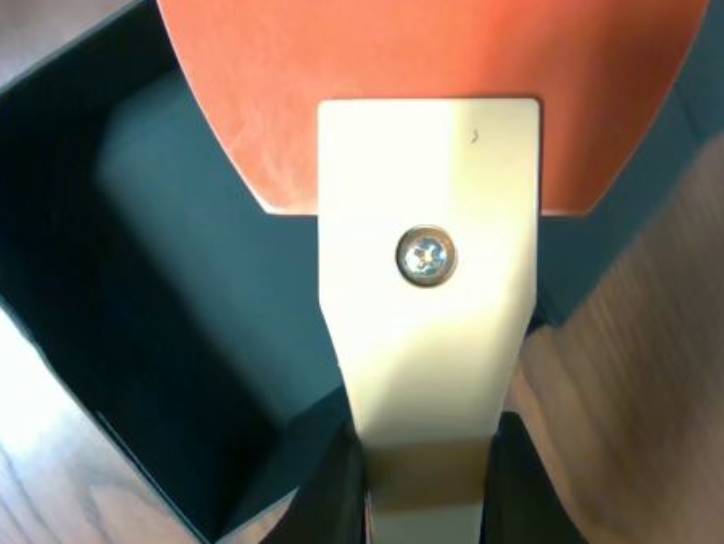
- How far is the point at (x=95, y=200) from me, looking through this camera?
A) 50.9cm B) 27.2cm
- B
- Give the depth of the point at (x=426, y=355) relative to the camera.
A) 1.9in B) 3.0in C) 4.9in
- B
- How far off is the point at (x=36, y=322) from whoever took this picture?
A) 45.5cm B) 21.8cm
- B
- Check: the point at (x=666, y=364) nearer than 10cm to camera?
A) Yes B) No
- B
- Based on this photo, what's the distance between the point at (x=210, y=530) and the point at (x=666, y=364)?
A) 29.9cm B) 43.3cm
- A
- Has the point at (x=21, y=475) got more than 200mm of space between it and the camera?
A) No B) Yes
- B
